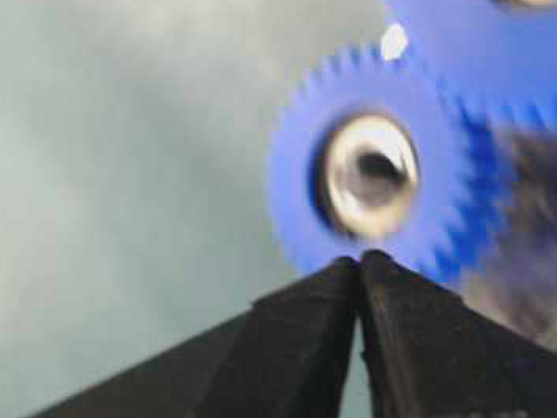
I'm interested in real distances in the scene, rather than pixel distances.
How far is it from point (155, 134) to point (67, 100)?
58mm

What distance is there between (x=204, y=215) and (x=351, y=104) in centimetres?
15.8

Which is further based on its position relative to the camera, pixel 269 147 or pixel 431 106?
pixel 269 147

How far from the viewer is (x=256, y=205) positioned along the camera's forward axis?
0.384 m

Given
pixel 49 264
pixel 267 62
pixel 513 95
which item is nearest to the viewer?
pixel 513 95

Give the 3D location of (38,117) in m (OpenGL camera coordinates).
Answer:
(-0.106, 0.040, -0.469)

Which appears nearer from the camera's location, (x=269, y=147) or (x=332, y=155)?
(x=332, y=155)

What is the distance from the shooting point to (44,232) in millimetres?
474

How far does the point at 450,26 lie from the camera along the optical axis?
233mm

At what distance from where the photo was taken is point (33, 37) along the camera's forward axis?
46.8 centimetres

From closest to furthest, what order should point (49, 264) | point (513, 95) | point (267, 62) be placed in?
point (513, 95)
point (267, 62)
point (49, 264)

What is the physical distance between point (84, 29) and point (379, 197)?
0.752 ft

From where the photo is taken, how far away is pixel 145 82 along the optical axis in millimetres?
418

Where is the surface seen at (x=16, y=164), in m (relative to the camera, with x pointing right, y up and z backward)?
(-0.120, 0.020, -0.484)

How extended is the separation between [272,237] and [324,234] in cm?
12.0

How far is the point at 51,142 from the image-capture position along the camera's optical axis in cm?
46.5

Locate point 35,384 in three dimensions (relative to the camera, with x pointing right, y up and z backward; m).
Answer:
(-0.113, -0.082, -0.484)

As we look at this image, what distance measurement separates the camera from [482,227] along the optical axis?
24.4 centimetres

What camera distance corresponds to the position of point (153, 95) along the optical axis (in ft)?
1.365

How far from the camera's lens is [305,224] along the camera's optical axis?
0.871 feet

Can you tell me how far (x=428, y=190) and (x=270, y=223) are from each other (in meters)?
0.145

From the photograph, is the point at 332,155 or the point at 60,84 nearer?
the point at 332,155

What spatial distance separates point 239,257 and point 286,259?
0.081ft
